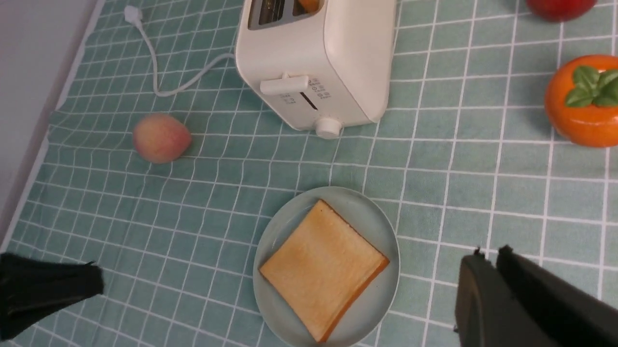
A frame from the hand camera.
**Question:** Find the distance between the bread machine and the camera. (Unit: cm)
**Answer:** 42.0 cm

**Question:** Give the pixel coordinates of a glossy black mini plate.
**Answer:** I'd need a view that shows the glossy black mini plate, and this one doesn't.

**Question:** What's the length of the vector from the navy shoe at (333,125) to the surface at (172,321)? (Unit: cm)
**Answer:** I can't see the navy shoe here.

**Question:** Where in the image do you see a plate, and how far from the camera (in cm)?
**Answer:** (357,211), 52.4 cm

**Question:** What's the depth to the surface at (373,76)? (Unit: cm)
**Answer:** 48.6 cm

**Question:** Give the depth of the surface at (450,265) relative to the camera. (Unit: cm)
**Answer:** 45.7 cm

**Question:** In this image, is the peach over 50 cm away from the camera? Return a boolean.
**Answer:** True

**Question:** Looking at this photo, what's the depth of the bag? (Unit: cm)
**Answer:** I can't tell, because I don't see any bag.

